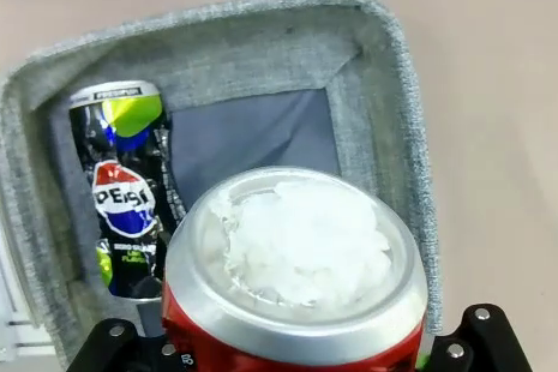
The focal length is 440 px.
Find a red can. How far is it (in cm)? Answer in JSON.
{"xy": [281, 369], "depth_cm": 8.8}
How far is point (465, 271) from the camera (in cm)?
32.1
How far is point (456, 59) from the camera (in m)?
0.30
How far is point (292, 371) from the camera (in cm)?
8.8
